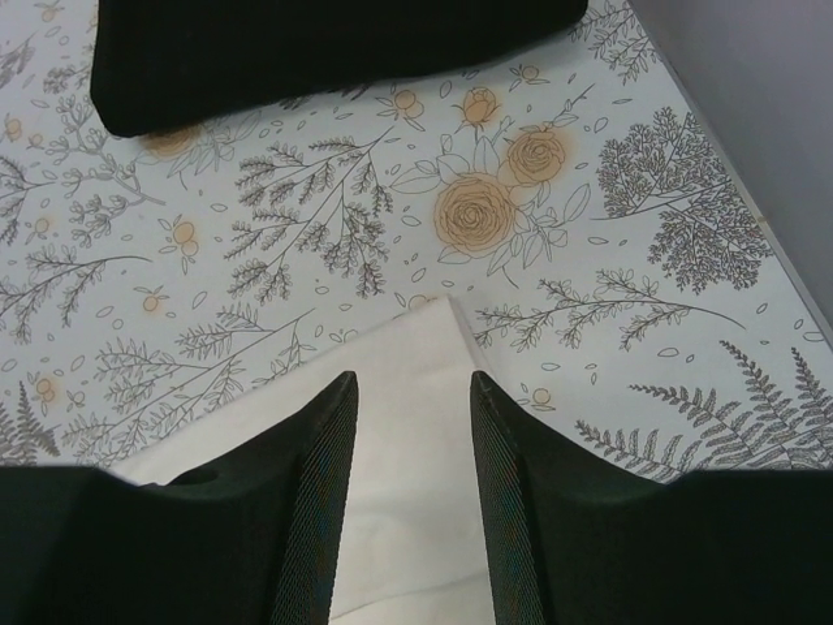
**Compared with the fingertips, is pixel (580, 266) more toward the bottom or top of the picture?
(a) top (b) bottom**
(a) top

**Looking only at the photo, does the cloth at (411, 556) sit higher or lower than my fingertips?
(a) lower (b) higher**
(a) lower

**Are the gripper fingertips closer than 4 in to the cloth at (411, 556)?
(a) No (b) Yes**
(a) No

